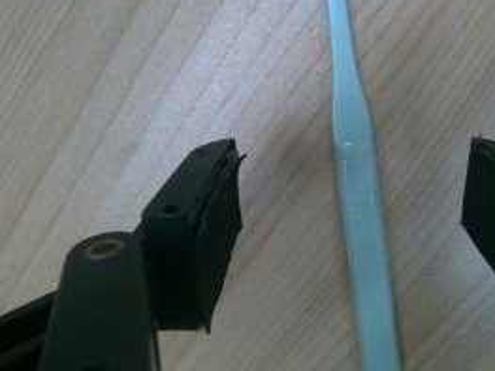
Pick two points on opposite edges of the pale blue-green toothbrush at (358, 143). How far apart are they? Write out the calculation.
Real span ≈ 1.2 cm
Edge pixels: (334, 147), (373, 142)
Span in pixels = √((373 − 334)² + (147 − 142)²) = 39 px
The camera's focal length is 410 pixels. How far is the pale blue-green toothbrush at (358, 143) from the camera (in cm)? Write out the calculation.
Distance from the camera = focal length × real span / span in pixels = 410 × 1.2 / 39 = 12.6 cm
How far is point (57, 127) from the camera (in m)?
0.14
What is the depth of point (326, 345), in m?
0.15
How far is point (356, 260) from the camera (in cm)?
13.4
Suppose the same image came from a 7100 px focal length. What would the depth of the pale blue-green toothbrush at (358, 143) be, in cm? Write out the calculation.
Distance from the camera = focal length × real span / span in pixels = 7100 × 1.2 / 39 = 218.5 cm
